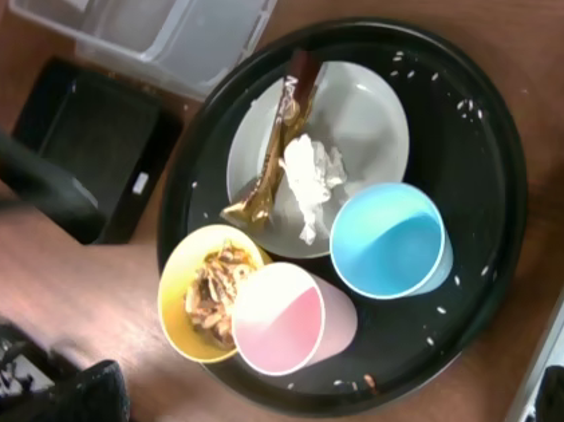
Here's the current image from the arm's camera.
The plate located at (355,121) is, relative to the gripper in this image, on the right.
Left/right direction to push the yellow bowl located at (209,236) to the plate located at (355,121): right.
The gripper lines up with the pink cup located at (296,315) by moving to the left.
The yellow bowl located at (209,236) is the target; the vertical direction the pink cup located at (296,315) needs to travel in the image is up.
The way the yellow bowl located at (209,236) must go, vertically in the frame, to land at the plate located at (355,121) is up.
